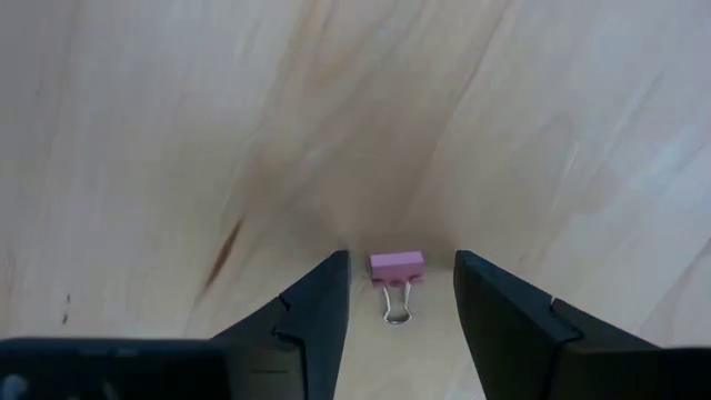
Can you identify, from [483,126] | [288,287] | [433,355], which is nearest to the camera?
[288,287]

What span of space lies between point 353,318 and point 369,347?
1.2cm

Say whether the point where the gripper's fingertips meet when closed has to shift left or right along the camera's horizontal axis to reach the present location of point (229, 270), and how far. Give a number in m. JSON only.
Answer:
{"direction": "left", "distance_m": 0.047}

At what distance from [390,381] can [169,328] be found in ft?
0.24

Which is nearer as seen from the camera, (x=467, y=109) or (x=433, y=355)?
(x=467, y=109)

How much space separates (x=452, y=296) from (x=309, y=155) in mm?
62

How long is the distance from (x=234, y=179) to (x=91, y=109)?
0.04m

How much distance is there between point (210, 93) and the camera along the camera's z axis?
3.50 inches

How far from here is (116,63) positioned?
85mm

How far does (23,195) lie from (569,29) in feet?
0.48

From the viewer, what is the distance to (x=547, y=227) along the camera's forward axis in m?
0.11

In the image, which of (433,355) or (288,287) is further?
(433,355)

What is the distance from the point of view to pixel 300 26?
86 mm

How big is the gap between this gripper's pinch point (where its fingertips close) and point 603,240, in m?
0.07

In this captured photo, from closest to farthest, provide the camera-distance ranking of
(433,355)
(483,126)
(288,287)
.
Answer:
(288,287)
(483,126)
(433,355)

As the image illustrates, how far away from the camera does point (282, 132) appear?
0.09m

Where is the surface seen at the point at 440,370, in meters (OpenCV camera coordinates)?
(0.027, 0.056, 0.120)

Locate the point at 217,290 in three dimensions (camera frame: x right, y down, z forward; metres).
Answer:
(-0.041, 0.026, 0.105)

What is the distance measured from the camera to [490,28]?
0.292 feet

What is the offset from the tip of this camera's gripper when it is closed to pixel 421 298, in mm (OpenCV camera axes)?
(9, 10, 1)

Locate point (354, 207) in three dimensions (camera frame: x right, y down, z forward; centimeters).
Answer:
(-0.1, 0.1, 10.1)

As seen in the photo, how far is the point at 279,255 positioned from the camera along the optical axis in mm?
103

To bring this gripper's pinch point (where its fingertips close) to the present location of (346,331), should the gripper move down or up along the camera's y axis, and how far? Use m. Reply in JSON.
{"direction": "down", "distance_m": 0.019}

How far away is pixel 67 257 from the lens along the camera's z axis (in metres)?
0.10

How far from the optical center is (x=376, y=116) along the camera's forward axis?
94 millimetres

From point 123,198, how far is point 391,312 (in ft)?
0.27
